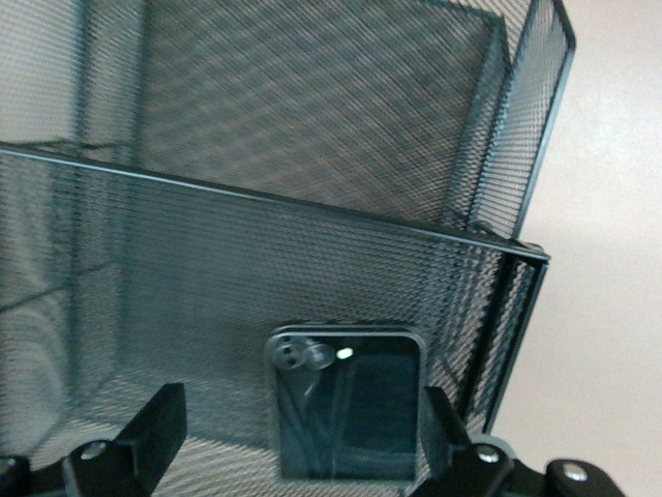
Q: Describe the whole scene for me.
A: Black metal mesh compartments fill most of the view, next to a plain pale surface on the right. A dark, glossy phone with two round camera lenses stands near the bottom middle. The black fingers of a gripper, with visible screws, are on either side of it.
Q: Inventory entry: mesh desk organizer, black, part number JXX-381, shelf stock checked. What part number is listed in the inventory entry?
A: JXX-381
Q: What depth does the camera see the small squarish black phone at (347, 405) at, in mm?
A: 198 mm
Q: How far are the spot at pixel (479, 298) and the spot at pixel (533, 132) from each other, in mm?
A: 89 mm
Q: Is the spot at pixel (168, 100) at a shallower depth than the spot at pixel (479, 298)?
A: No
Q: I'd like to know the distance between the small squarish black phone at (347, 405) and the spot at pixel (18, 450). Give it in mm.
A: 195 mm
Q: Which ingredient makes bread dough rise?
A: Yeast
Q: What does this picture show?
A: A small dark phone with a shiny back sits against black wire mesh baskets, with two black gripper fingers reaching in from the bottom.
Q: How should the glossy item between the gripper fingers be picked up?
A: Gently, by its side edges
